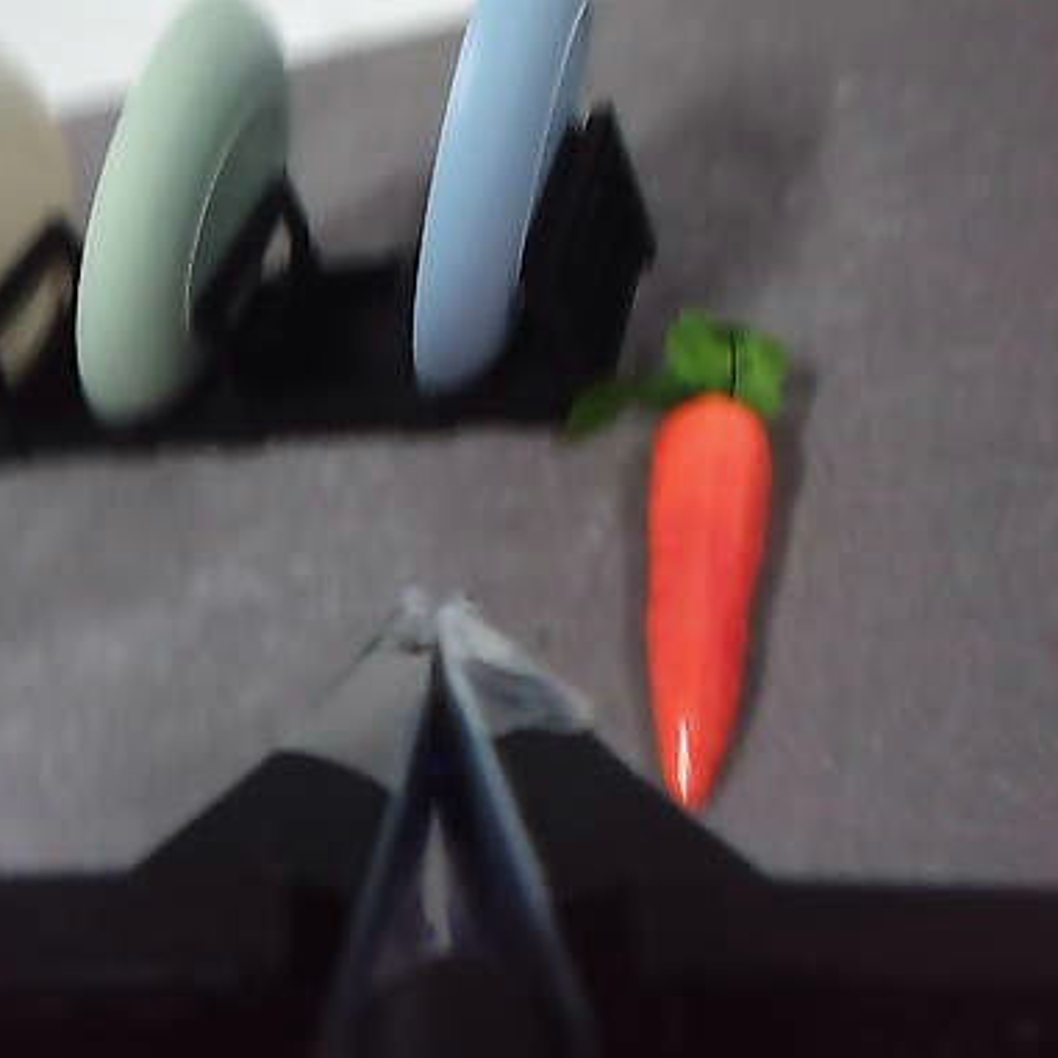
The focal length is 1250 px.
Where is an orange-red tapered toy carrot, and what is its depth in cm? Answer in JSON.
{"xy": [709, 459], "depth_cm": 40.8}
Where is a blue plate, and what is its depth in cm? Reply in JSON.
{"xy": [517, 76], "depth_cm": 38.9}
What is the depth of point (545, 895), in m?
0.08
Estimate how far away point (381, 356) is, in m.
0.56
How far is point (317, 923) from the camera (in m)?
0.07
